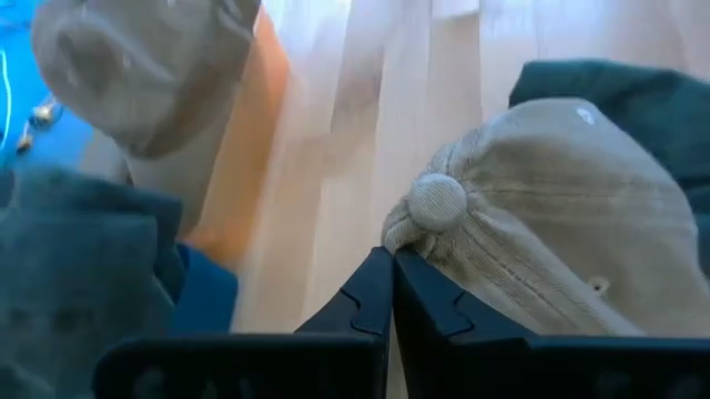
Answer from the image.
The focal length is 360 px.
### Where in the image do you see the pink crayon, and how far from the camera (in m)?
The camera can't see the pink crayon from here.

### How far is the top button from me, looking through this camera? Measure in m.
It's 0.106 m away.

